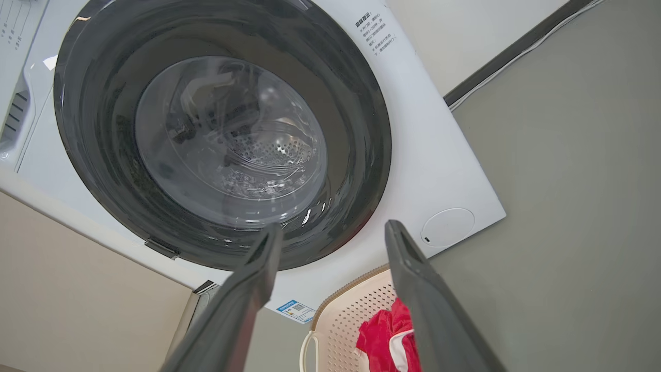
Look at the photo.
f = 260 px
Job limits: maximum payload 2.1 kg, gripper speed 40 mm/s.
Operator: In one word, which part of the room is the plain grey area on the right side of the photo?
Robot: Floor
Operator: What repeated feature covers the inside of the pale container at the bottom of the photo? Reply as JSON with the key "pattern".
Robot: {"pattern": "small holes"}
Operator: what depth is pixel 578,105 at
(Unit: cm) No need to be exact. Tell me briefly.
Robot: Around 56 centimeters.
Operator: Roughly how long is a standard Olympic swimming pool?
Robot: A standard Olympic swimming pool is 50 metres long.
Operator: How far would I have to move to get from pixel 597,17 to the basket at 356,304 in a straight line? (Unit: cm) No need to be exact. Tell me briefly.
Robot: 101 centimeters
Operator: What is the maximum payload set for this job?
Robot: 2.1 kg
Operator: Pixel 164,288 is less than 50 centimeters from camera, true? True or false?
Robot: false
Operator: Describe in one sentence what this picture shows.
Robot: A gripper's two dark fingers point toward a white front-loading washing machine with a round dark door, with a pale laundry basket holding red and white fabric beside it.
